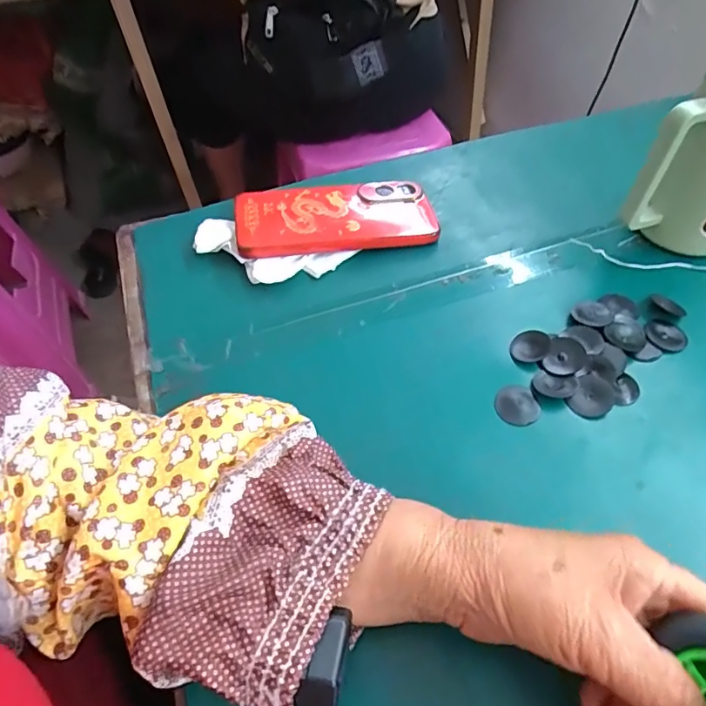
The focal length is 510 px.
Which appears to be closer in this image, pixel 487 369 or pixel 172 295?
pixel 487 369

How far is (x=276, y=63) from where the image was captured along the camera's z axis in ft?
2.57

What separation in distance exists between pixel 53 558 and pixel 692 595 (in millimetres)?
258

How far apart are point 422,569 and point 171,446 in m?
0.12

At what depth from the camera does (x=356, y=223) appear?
40.5cm

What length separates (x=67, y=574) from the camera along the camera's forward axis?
7.73 inches

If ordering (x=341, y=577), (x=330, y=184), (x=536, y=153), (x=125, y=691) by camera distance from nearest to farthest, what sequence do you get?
(x=341, y=577) → (x=125, y=691) → (x=330, y=184) → (x=536, y=153)

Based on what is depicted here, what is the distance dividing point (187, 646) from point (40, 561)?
2.96 inches

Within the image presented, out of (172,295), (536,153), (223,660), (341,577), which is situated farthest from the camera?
(536,153)

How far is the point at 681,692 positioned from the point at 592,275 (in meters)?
0.29

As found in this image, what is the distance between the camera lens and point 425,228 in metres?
0.41

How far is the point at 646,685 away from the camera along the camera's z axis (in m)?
0.17

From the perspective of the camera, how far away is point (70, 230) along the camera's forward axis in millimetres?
1473

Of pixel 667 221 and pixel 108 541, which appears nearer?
pixel 108 541

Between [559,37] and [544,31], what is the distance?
3.8 cm

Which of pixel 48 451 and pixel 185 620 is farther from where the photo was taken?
pixel 48 451

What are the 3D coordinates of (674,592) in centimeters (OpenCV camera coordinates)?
(12.7, 9.4, 19.9)

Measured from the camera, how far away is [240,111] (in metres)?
1.04

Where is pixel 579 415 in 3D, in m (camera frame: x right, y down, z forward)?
(0.143, 0.040, 0.320)

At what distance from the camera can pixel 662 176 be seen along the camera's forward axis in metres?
0.36

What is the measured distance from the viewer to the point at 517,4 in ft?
3.87

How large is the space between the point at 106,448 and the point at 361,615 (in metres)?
0.14

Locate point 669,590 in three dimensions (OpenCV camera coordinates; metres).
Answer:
(0.125, 0.094, 0.199)
